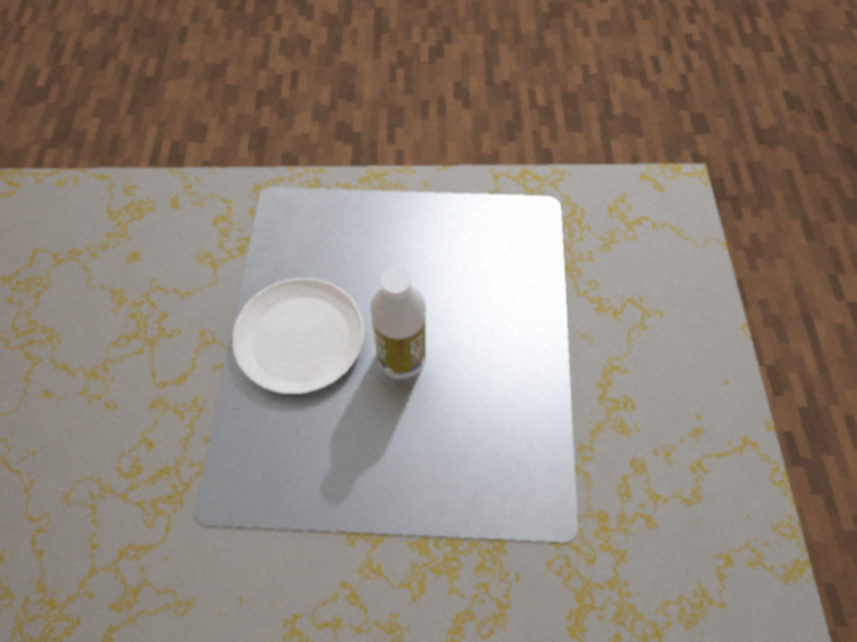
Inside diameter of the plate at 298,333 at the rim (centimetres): 15.4
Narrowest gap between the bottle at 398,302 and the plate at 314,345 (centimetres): 1.8
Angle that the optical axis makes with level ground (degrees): 61
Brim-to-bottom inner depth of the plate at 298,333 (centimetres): 1.6
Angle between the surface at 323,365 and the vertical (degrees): 89
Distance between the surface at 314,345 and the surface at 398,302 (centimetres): 19.1
